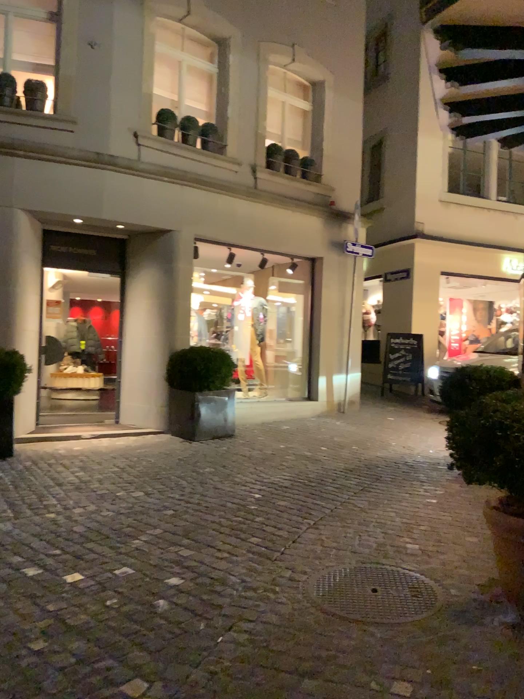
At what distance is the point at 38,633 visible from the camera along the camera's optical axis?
8.11 feet

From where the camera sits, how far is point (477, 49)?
3412 millimetres

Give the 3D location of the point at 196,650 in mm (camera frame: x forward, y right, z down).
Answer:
(2395, -266, 1273)

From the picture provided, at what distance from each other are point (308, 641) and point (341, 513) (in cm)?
173

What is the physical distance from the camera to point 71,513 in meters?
4.01

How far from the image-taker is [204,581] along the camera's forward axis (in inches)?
119

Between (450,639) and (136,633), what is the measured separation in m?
1.35

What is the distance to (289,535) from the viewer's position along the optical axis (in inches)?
146

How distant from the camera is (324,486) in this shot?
4840mm

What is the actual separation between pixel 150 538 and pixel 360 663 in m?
1.70

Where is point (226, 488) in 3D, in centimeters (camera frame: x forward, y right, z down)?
(473, -28, 120)

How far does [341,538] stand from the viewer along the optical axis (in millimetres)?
3670

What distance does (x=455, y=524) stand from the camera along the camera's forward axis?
3.93 m

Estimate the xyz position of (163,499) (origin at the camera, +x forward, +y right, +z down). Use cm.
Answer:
(439, -74, 120)

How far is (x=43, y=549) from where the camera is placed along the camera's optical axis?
338 centimetres
